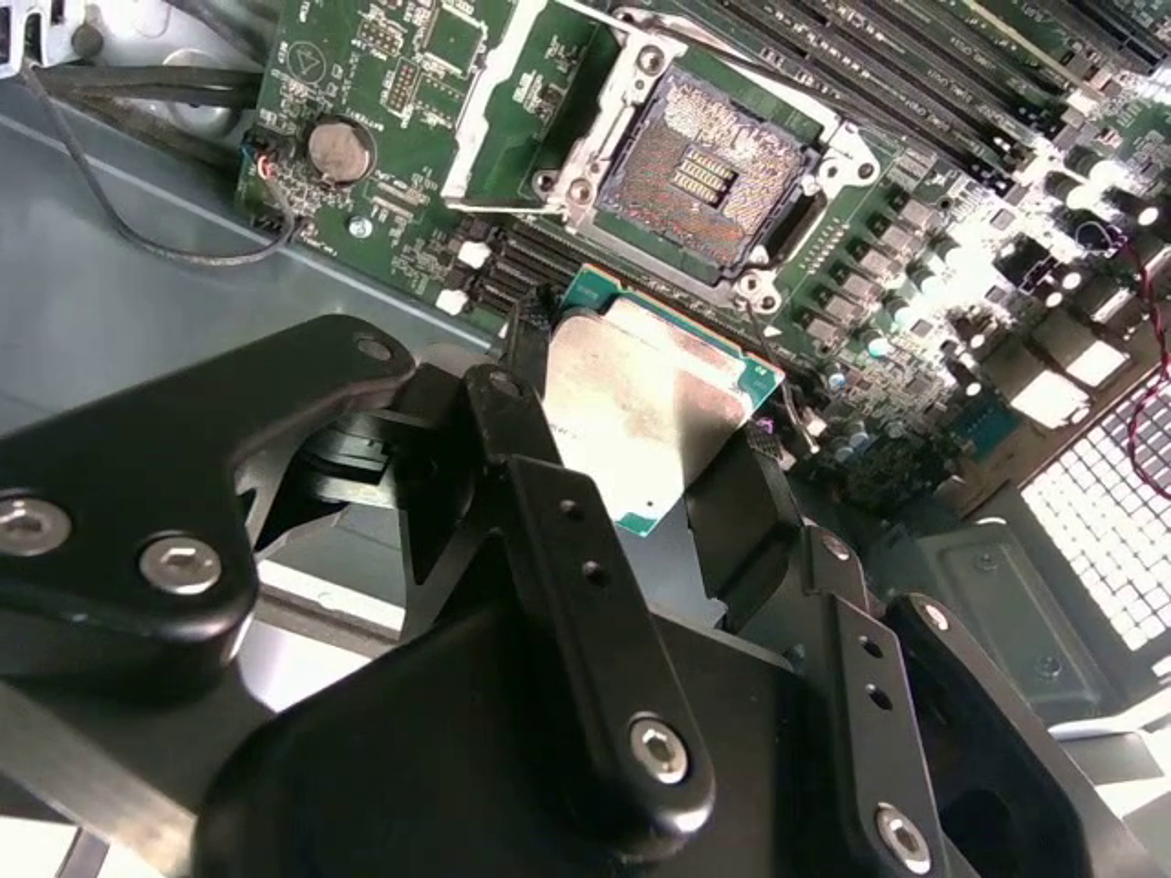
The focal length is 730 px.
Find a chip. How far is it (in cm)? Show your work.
Position in the image: (705, 174)
Opposite edges: (632, 134), (778, 215)
Size in pixels = sqrt((778 - 632)^2 + (215 - 134)^2) = 167 px
Actual size ≈ 5.8 cm
Distance from the camera = focal length * actual size / size in pixels = 730 * 5.8 / 167 = 25.4 cm
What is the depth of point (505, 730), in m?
0.07
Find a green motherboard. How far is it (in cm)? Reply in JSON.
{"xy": [875, 191], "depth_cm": 24.9}
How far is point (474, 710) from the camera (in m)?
0.07
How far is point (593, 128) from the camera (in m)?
0.23
